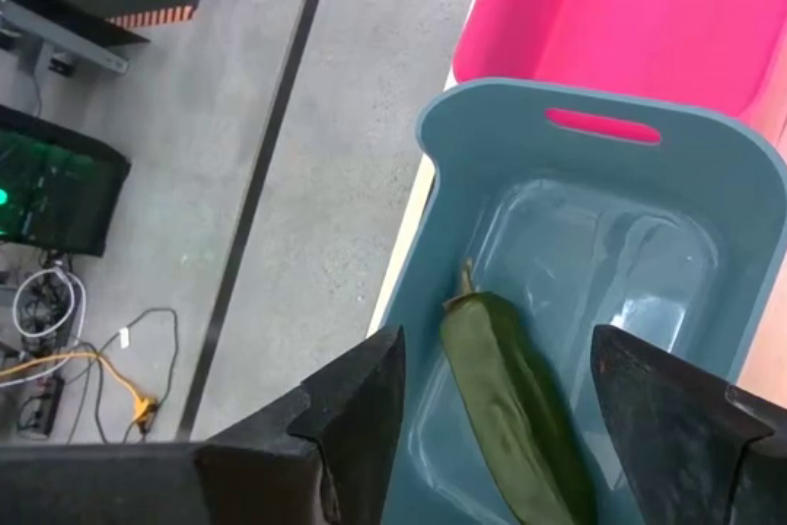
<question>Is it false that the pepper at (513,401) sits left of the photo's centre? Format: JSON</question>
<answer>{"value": "yes"}</answer>
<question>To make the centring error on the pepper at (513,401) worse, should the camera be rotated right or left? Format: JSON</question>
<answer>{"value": "left"}</answer>
